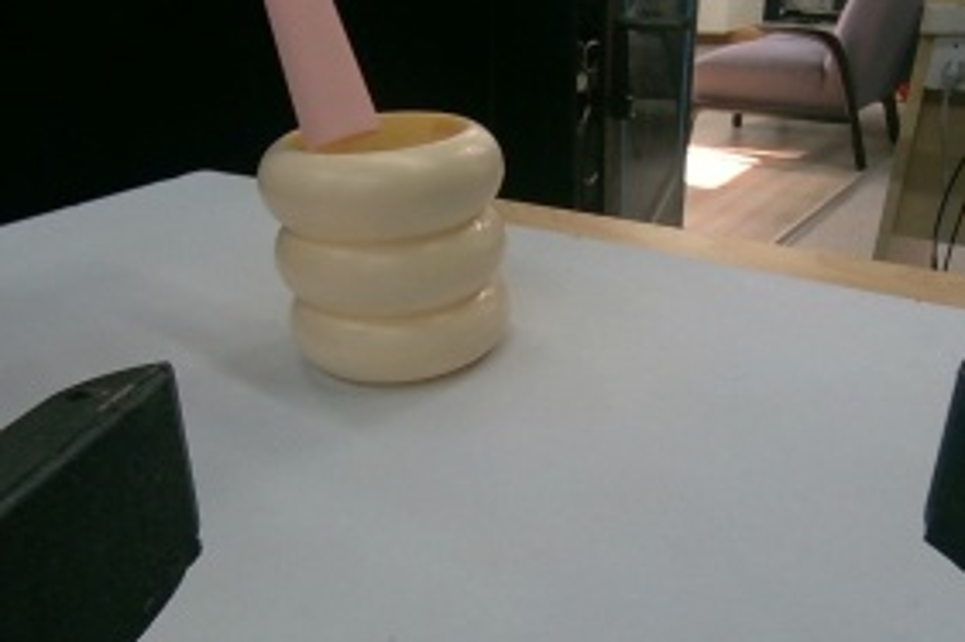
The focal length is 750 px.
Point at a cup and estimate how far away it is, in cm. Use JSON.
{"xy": [379, 200], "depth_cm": 28.1}
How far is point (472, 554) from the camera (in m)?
0.24
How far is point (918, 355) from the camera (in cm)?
32.7
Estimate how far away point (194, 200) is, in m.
0.60
